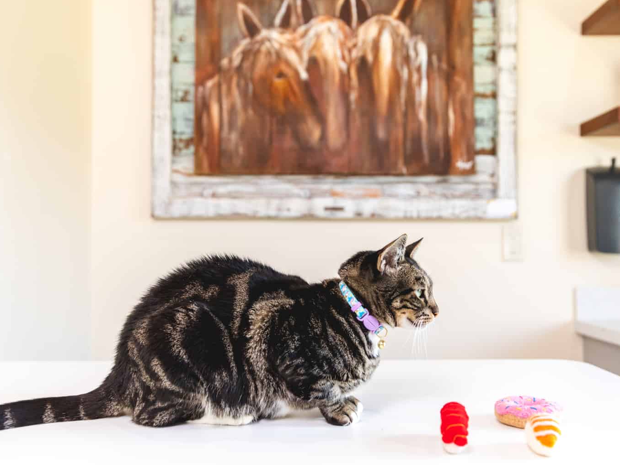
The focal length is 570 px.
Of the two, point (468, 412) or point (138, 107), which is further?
point (138, 107)

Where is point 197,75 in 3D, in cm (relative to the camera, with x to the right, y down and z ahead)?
(-41, -57, 209)

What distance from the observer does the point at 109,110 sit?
2.10 m

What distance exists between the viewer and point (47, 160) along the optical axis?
175 cm

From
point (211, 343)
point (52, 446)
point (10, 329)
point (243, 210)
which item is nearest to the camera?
point (52, 446)

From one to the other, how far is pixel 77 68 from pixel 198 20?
0.46m

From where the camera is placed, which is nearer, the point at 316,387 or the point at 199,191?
the point at 316,387

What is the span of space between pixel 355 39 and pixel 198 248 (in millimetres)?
955

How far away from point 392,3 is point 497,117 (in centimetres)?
57

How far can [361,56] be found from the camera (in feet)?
6.84

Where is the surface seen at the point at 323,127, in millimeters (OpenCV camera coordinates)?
(52, -382, 2079)

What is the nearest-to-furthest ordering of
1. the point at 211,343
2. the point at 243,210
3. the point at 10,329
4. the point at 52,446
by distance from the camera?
the point at 52,446 → the point at 211,343 → the point at 10,329 → the point at 243,210

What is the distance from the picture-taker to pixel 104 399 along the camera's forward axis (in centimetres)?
82

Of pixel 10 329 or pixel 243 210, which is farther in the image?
pixel 243 210

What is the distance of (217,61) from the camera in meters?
2.09

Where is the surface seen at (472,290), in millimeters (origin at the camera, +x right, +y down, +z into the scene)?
(599, 215, 2083)

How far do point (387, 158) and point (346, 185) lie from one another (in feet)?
0.58

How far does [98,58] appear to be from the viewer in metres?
2.11

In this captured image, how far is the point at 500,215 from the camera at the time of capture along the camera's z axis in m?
2.06

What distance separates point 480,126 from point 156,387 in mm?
1658

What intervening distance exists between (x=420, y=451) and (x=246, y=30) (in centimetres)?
178

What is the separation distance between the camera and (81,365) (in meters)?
1.21

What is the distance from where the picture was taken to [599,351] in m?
1.95
